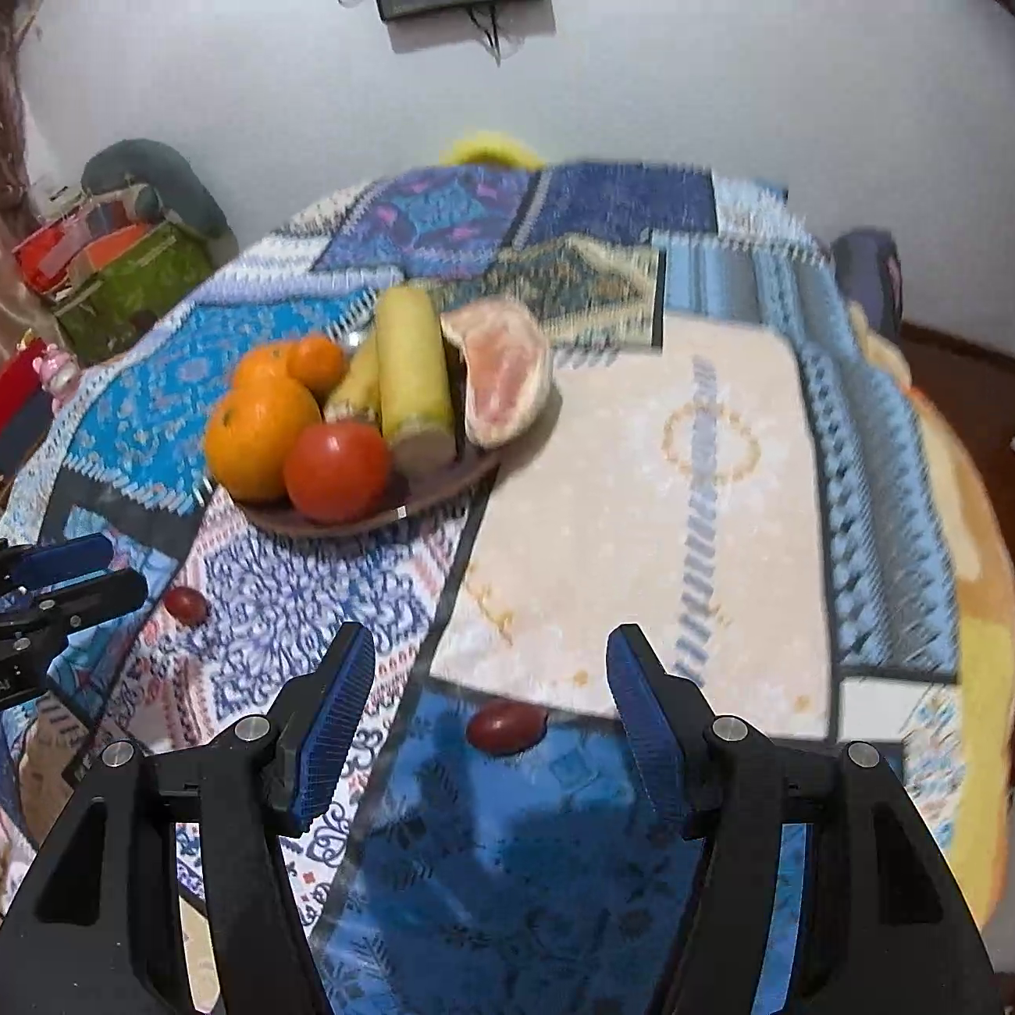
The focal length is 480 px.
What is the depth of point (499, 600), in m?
0.200
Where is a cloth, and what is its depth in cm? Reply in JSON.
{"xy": [594, 293], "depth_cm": 33.8}
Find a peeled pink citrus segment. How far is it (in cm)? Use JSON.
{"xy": [499, 336], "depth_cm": 23.7}
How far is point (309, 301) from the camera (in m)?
0.410
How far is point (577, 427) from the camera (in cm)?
24.8
